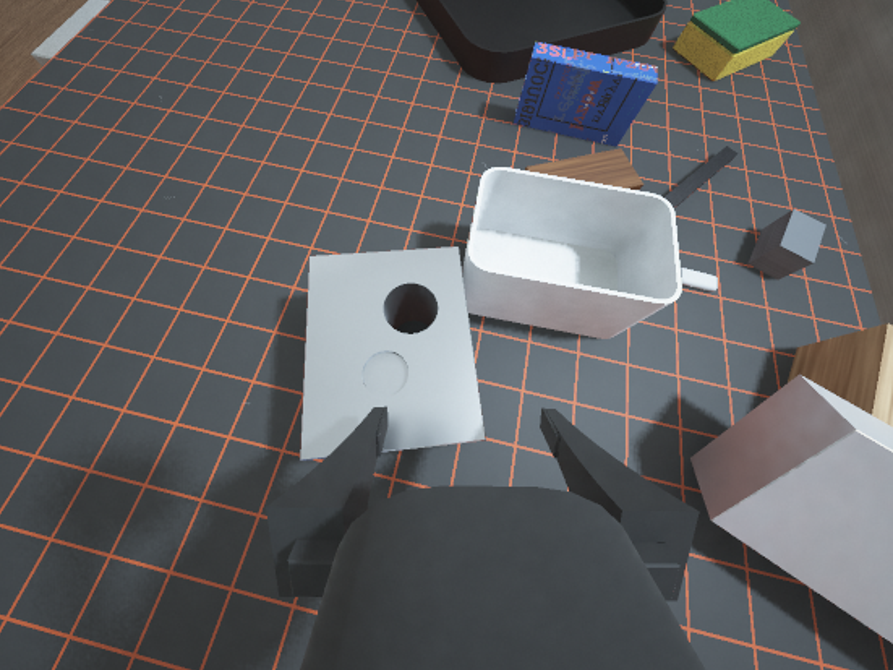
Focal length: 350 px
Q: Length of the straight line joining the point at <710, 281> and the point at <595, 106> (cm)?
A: 16.8 cm
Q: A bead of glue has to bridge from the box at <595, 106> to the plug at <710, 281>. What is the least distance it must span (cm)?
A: 12.8 cm
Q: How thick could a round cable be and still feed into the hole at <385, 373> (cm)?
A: 2.3 cm
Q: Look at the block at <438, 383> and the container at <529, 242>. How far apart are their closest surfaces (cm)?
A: 0.4 cm
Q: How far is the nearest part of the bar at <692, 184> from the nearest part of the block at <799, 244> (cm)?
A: 5.9 cm
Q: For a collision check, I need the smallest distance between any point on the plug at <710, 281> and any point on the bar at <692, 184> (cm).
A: 4.9 cm
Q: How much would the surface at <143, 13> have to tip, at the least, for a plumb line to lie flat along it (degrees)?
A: 90 degrees
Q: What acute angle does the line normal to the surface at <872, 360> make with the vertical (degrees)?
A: 89 degrees
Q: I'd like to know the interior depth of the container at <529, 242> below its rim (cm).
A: 6.2 cm
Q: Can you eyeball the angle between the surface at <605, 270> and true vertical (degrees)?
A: 90 degrees
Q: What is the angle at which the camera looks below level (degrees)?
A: 72 degrees
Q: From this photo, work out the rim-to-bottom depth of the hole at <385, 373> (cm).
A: 0.3 cm
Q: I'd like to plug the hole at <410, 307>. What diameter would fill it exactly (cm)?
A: 2.9 cm
